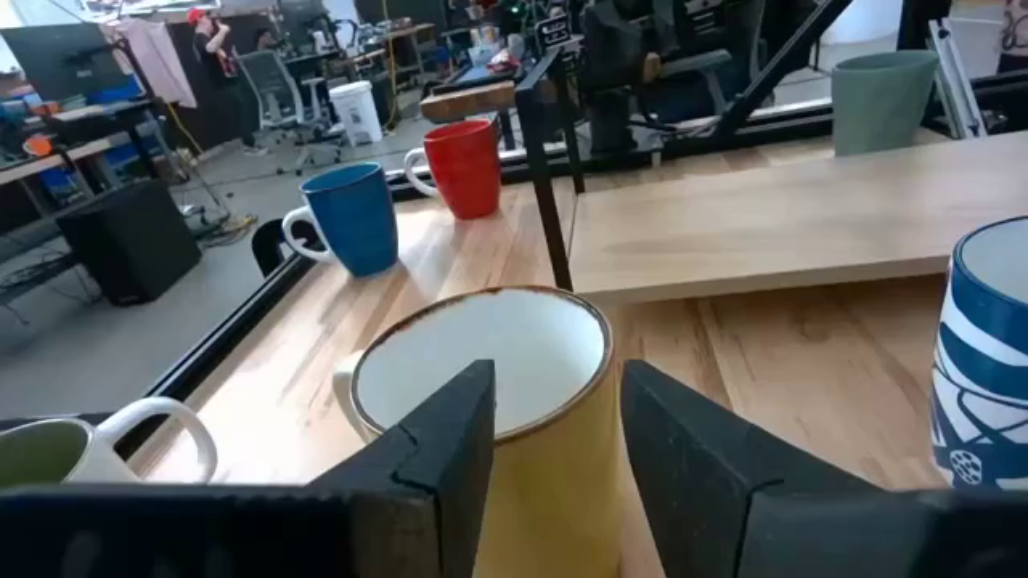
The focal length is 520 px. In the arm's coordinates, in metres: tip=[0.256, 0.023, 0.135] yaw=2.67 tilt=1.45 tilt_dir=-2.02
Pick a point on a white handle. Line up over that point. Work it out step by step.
White handle: at (155, 407)
Where the gripper would land: below the image
Offset right in the image ≈ -0.221 m
Offset up in the image ≈ 0.127 m
Image right, in the arm's axes = (cos(yaw), sin(yaw)) = (cos(2.67), sin(2.67)) = (-0.891, 0.454)
Image up, in the arm's axes = (-sin(yaw), cos(yaw)) = (-0.454, -0.891)
Move = offset right × image right + offset up × image up = -0.221 × (-0.891, 0.454) + 0.127 × (-0.454, -0.891) = (0.139, -0.213) m
Target = tip + move = (0.256, 0.023) + (0.139, -0.213) = (0.395, -0.190) m
Length of the move = √(0.139² + (-0.213)²) = 0.254 m
Lined up before the move (within 0.02 m)? 0.254 ≥ 0.02, so no
